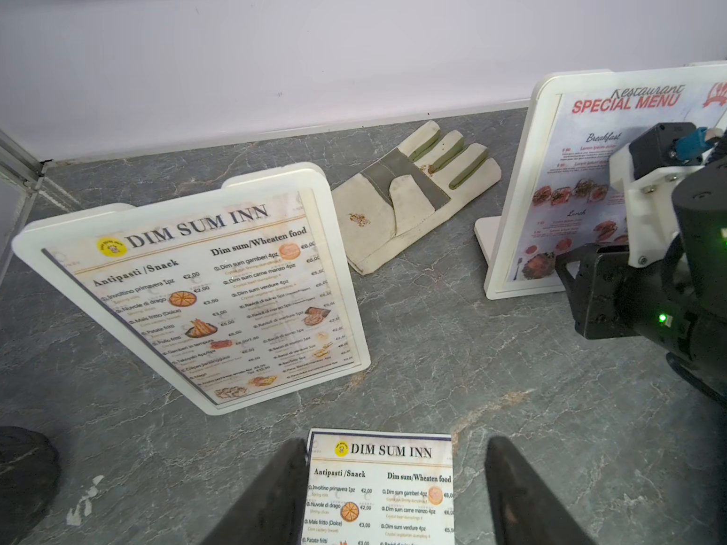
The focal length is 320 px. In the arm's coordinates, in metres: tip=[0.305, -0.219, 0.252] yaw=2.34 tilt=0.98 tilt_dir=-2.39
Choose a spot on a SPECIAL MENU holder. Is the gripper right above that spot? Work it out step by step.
SPECIAL MENU holder: pixel (522, 195)
Spot straight below the gripper: (382, 463)
Offset right in the image: about 0.120 m
Offset up in the image: about 0.191 m
Image right, in the arm's axes = (cos(yaw), sin(yaw)) = (cos(2.34), sin(2.34)) = (-0.696, 0.718)
Image up, in the arm's axes = (-sin(yaw), cos(yaw)) = (-0.718, -0.696)
Move = offset right * image right + offset up * image up = 0.120 * (-0.696, 0.718) + 0.191 * (-0.718, -0.696) = (-0.221, -0.047) m
Target = tip + move = (0.305, -0.219) + (-0.221, -0.047) = (0.084, -0.266) m
Distance to move = sqrt((-0.221)^2 + (-0.047)^2) = 0.226 m
Lined up (within 0.02 m)? 0.226 >= 0.02, so no
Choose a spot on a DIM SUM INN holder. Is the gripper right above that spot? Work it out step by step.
DIM SUM INN holder: pixel (339, 263)
Spot straight below the gripper: (382, 463)
Offset right in the image: about -0.034 m
Offset up in the image: about 0.120 m
Image right, in the arm's axes = (cos(yaw), sin(yaw)) = (cos(2.34), sin(2.34)) = (-0.696, 0.718)
Image up, in the arm's axes = (-sin(yaw), cos(yaw)) = (-0.718, -0.696)
Move = offset right * image right + offset up * image up = -0.034 * (-0.696, 0.718) + 0.120 * (-0.718, -0.696) = (-0.062, -0.108) m
Target = tip + move = (0.305, -0.219) + (-0.062, -0.108) = (0.243, -0.327) m
Distance to move = sqrt((-0.062)^2 + (-0.108)^2) = 0.125 m
Lined up (within 0.02 m)? 0.125 >= 0.02, so no
